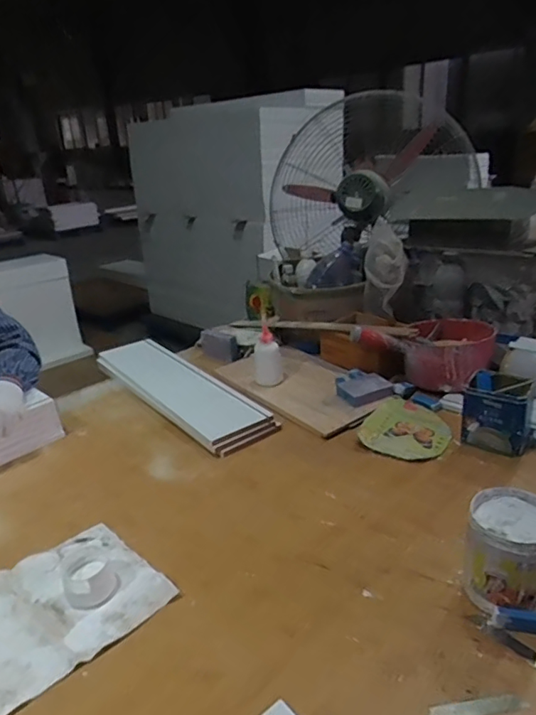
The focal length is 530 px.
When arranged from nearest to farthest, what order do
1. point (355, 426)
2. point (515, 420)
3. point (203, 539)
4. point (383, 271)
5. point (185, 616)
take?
1. point (185, 616)
2. point (203, 539)
3. point (515, 420)
4. point (355, 426)
5. point (383, 271)

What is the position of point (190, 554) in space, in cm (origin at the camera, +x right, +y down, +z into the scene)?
(-10.7, 27.2, 73.4)

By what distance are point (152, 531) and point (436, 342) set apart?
2.474ft

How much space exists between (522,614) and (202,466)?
53.1 centimetres

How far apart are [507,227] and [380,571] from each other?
838 millimetres

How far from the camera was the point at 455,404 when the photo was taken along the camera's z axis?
1077mm

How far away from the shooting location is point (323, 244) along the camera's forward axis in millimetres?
1938

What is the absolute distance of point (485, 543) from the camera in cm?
59.5

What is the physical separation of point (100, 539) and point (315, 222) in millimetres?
1357

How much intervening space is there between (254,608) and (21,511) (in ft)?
1.384

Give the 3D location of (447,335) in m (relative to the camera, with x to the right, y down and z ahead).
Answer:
(0.416, -0.052, 1.229)

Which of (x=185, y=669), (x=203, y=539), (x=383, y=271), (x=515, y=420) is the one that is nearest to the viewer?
(x=185, y=669)

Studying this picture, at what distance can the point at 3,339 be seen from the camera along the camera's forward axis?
3.625 ft

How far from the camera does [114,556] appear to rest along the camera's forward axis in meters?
0.734

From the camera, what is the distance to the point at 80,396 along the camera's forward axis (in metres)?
1.225

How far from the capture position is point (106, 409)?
3.725ft

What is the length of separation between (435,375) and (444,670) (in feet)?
2.081

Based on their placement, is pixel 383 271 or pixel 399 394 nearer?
pixel 399 394

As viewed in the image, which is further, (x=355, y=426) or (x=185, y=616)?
(x=355, y=426)

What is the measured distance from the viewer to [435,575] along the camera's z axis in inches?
27.19

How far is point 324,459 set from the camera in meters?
0.938

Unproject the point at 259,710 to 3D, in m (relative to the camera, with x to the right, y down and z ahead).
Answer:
(-0.008, 0.363, 0.545)

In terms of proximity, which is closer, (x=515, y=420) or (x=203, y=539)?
(x=203, y=539)
